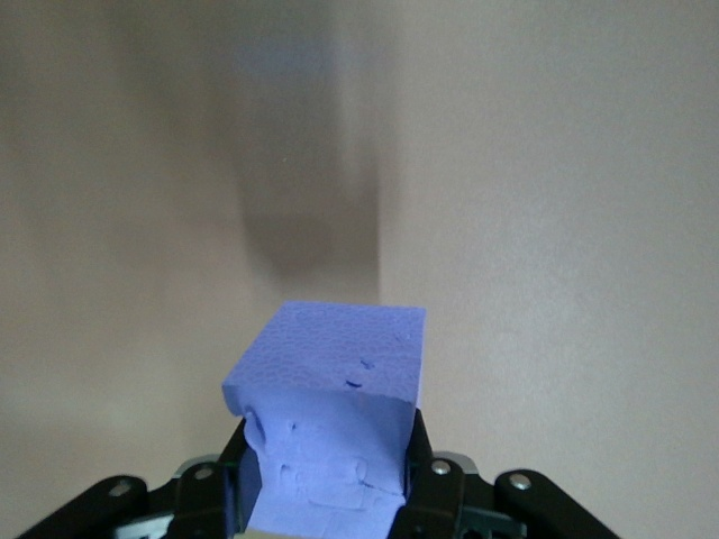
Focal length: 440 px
[INFO] the spot at (393, 420) z distance from camera (cm): 12.5
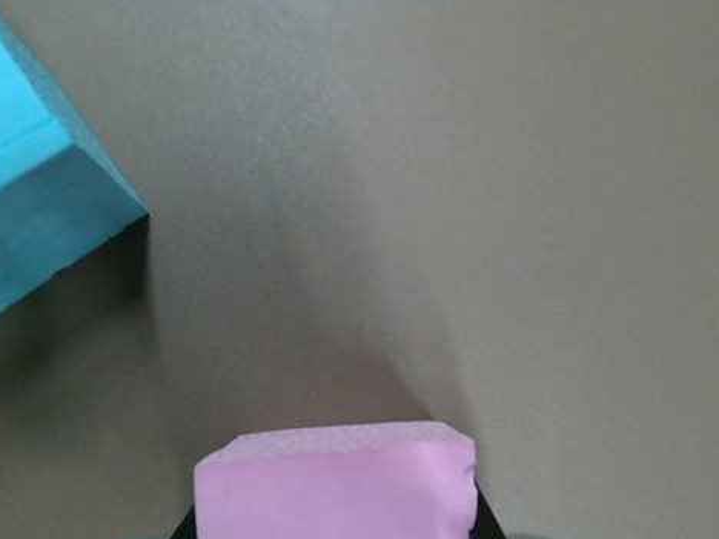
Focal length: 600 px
[INFO] the spot at (427, 20) z distance from camera (cm): 21.0
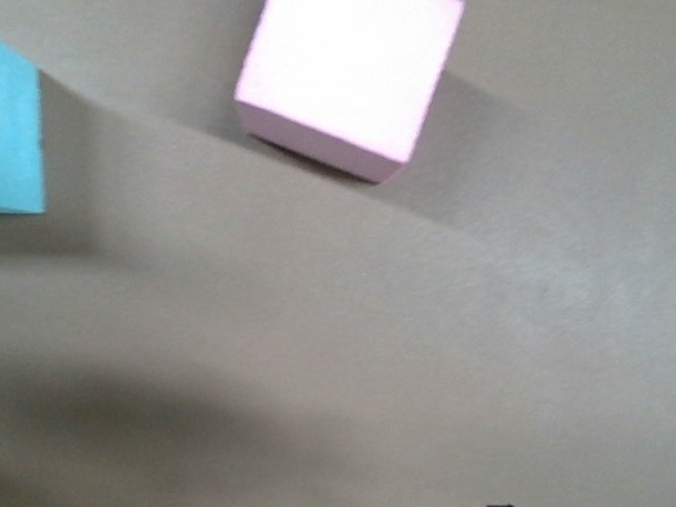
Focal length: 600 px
[INFO] the spot at (235, 69) z distance from camera (cm): 26.3
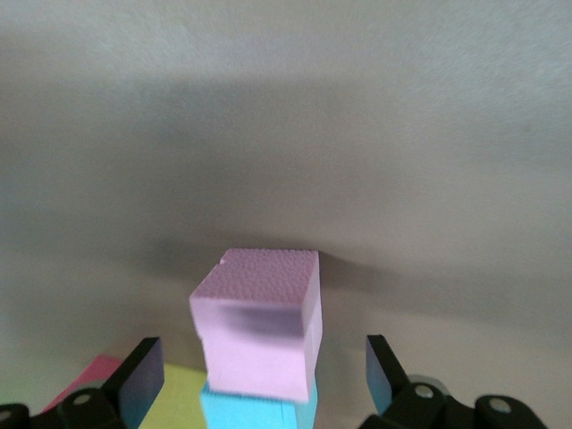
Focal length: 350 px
[INFO] the spot at (218, 295) z distance from camera (cm): 17.7
